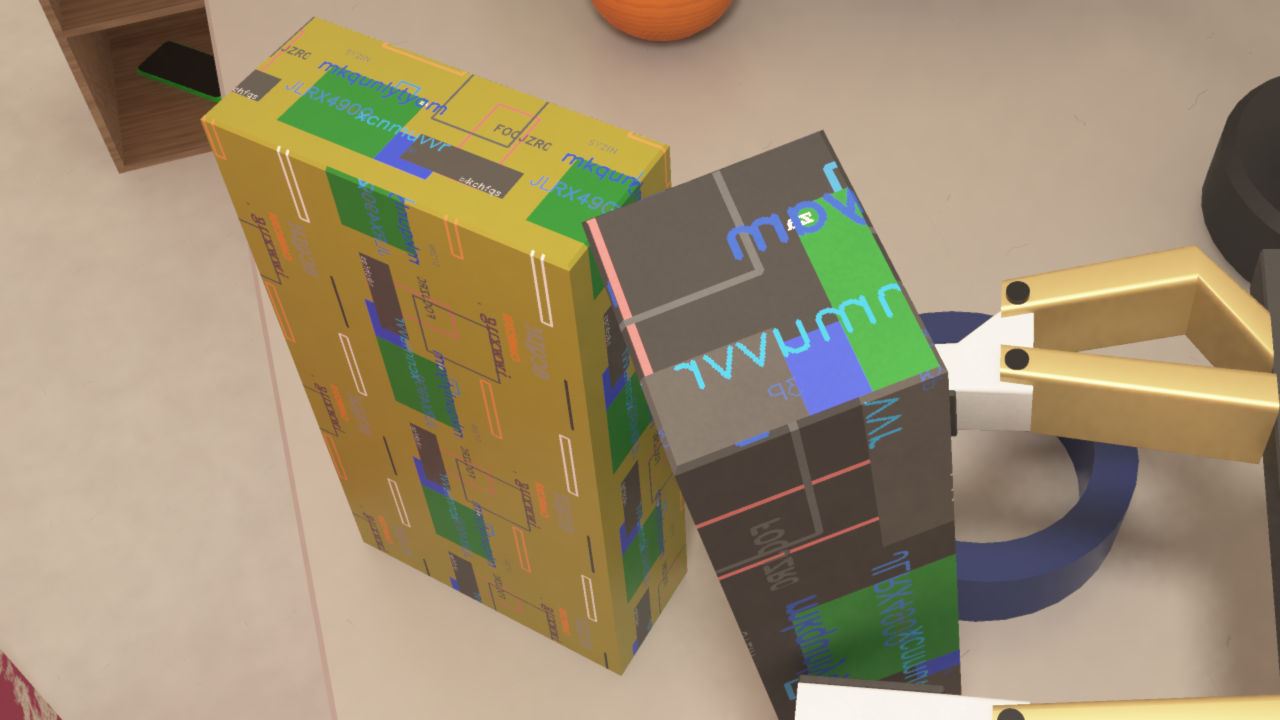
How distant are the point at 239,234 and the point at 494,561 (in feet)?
4.617

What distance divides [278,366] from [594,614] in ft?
0.555

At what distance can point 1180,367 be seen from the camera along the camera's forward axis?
0.256m

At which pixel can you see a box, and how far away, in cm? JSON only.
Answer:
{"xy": [462, 326], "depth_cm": 31.5}

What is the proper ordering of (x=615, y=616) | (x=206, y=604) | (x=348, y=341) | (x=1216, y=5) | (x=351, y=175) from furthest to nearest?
1. (x=206, y=604)
2. (x=1216, y=5)
3. (x=615, y=616)
4. (x=348, y=341)
5. (x=351, y=175)

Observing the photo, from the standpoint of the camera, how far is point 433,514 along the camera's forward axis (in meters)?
0.403

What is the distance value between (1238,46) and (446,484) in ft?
1.287

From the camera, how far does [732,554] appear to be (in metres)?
0.204

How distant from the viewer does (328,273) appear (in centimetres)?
33.1

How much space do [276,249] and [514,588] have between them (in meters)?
0.130

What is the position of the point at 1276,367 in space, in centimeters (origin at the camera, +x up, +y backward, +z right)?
(-0.1, -25.7, 11.6)

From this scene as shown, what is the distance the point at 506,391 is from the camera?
32.7 centimetres

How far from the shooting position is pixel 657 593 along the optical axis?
1.370 feet

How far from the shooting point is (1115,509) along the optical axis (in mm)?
418

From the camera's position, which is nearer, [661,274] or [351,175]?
[661,274]

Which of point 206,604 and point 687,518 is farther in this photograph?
point 206,604

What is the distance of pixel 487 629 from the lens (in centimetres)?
43.0

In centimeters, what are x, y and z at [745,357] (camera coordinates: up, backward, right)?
(0.0, -18.5, 1.4)
